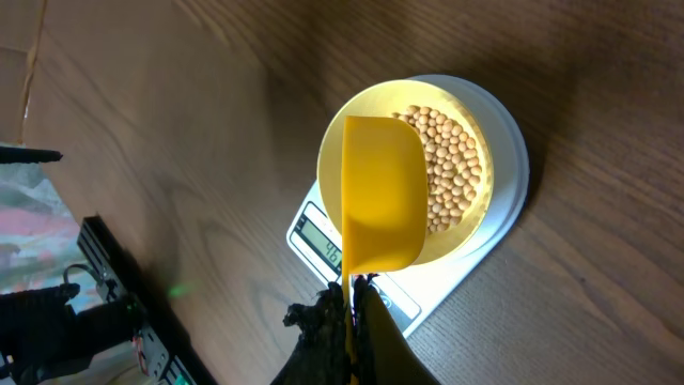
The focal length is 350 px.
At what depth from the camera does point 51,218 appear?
0.917 metres

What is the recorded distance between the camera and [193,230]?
462 mm

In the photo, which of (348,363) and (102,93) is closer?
(348,363)

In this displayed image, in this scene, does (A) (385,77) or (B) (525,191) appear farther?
(A) (385,77)

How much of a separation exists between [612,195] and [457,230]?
0.108 m

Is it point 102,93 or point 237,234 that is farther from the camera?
point 102,93

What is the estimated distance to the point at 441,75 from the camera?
0.850 feet

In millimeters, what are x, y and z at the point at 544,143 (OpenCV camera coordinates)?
(148, -34, 248)

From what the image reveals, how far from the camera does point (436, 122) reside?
24.2cm

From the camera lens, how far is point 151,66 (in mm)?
490

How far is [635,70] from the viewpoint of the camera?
8.66 inches

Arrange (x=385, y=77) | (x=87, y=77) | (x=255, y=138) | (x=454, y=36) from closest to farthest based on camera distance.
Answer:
(x=454, y=36) → (x=385, y=77) → (x=255, y=138) → (x=87, y=77)

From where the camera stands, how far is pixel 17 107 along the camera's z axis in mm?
729

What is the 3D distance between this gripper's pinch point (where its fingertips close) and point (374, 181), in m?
0.039

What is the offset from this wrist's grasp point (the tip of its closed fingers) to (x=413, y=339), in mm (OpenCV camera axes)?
(67, 99, 216)

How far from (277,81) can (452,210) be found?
0.773 ft

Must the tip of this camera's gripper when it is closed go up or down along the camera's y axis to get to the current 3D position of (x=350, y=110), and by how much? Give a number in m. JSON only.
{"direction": "up", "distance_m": 0.090}

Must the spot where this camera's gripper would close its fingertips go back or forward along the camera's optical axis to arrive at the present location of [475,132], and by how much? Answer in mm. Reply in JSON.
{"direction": "forward", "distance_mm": 111}

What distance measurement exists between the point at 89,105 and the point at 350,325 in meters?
0.694

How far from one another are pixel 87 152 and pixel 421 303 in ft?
2.045

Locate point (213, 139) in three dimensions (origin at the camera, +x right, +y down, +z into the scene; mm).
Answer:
(-156, -64, 431)

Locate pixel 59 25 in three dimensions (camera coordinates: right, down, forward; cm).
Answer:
(-51.0, -30.2, 62.7)

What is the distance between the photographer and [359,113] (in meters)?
0.245

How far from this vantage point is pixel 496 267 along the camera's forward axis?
0.888ft

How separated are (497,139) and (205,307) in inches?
16.26

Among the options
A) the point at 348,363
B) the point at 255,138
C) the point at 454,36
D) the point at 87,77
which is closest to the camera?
the point at 348,363

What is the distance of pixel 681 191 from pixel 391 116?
186 mm
